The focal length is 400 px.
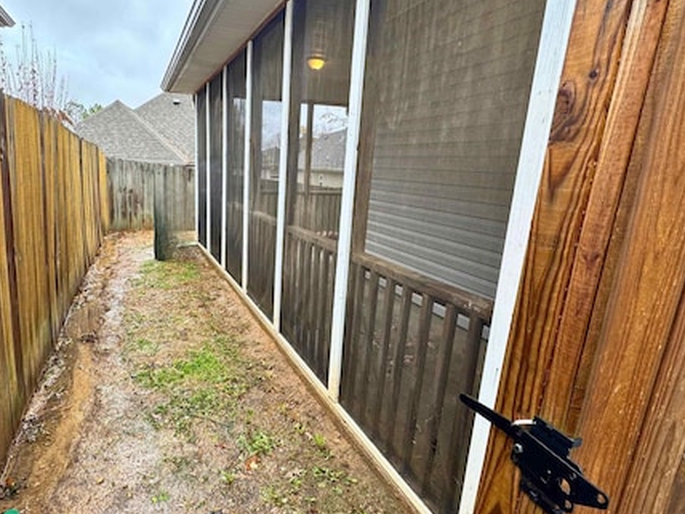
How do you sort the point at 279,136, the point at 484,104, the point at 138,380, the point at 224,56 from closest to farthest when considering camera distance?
the point at 484,104
the point at 138,380
the point at 279,136
the point at 224,56

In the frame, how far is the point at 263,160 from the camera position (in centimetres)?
397

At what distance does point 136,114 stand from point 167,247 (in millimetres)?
16447

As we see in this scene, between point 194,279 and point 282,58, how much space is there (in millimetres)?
3256

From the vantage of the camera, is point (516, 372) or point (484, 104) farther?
point (484, 104)

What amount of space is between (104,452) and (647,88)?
2591 mm

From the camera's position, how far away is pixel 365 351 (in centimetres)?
238

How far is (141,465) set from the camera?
199 cm

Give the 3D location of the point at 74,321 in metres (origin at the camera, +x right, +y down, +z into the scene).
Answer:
(-2.71, 0.64, 3.60)

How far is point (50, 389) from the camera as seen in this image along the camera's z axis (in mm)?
2456

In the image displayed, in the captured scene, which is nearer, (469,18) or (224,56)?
(469,18)

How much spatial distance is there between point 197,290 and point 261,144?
83.3 inches

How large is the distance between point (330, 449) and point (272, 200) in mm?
2286

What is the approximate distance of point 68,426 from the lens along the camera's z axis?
215 cm

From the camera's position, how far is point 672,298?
0.63m

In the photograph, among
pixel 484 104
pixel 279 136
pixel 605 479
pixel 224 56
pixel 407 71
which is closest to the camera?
pixel 605 479

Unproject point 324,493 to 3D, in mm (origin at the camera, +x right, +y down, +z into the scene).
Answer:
(-112, 1203, 2013)

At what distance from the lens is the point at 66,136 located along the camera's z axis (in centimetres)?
389

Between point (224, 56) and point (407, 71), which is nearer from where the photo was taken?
point (407, 71)

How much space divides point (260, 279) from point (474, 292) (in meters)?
2.81

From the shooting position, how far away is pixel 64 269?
3507 mm

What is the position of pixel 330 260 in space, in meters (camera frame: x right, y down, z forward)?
(-0.11, 0.02, 2.75)

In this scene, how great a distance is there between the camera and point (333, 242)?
2.69 metres
